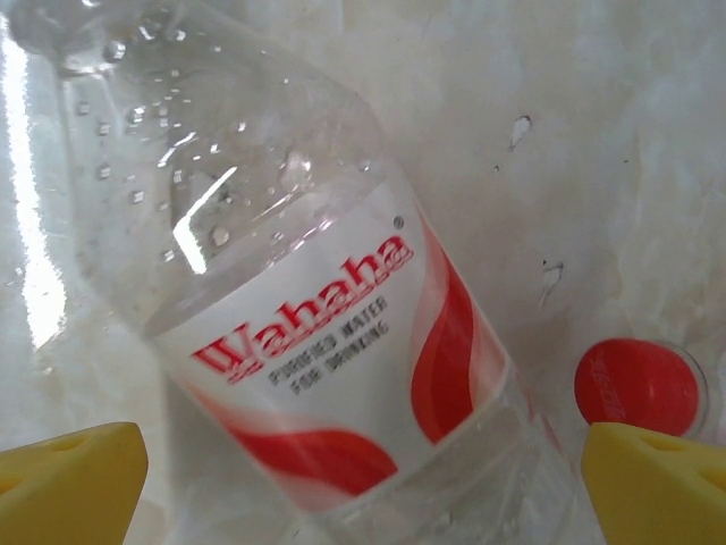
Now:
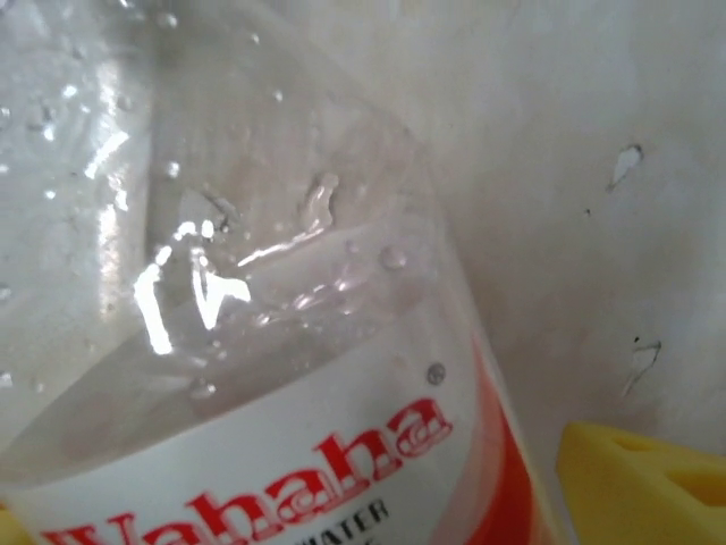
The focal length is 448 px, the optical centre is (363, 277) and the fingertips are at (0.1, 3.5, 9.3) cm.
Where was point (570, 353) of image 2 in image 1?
[496, 277]
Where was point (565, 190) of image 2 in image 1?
[478, 152]
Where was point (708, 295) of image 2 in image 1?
[593, 225]
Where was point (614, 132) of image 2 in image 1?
[508, 106]
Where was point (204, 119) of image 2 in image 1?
[209, 117]
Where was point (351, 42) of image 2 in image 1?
[311, 52]
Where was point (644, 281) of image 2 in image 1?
[545, 217]
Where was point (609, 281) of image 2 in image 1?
[519, 219]
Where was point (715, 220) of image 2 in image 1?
[589, 168]
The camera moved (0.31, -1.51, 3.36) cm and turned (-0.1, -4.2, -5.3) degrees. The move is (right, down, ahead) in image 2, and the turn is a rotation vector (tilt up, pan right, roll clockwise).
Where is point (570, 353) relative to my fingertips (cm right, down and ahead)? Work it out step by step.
Same point in image 1: (496, 277)
Lens distortion: small
With the camera's turn undone = (496, 277) rotated by (0.1, 4.2, 5.3) degrees = (532, 290)
Disparity in y = 290 - 353 = -63 px
Pixels from centre = 290 - 277 = 13 px
Depth = (focal length * move down - pixels from centre * move ahead) / disparity = (448 * (-1.51) - 13 * 3.36) / (-63) = (-676.48 - 43.68) / (-63) = -720.16 / (-63) = 11.4 cm
Right of the camera = (x - centre x) * depth / focal length = (570 - 363) * 11.4 / 448 = 5.3 cm
Down from the camera = (y - centre y) * depth / focal length = (353 - 277) * 11.4 / 448 = 1.9 cm
From the fingertips = (right, down, depth) - fingertips = (5.3, 1.9, 11.4) - (0.1, 3.5, 9.3) = (5.2, -1.6, 2.1) cm
Is that point where the fingertips would close? no
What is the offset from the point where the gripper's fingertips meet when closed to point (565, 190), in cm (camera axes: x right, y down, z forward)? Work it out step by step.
Same point in image 1: (478, 152)
Lens distortion: small
With the camera's turn undone = (478, 152) rotated by (0.1, 4.2, 5.3) degrees = (525, 161)
Disparity in x = 525 - 565 = -40 px
Pixels from centre = 525 - 363 = 162 px
Depth = (focal length * move right - pixels from centre * move ahead) / disparity = (448 * 0.31 - 162 * 3.36) / (-40) = (138.88 - 544.32) / (-40) = -405.44 / (-40) = 10.1 cm
Right of the camera = (x - centre x) * depth / focal length = (565 - 363) * 10.1 / 448 = 4.6 cm
Down from the camera = (y - centre y) * depth / focal length = (190 - 277) * 10.1 / 448 = -2.0 cm
From the fingertips = (right, down, depth) - fingertips = (4.6, -2.0, 10.1) - (0.1, 3.5, 9.3) = (4.5, -5.5, 0.8) cm
Is that point where the fingertips would close? no
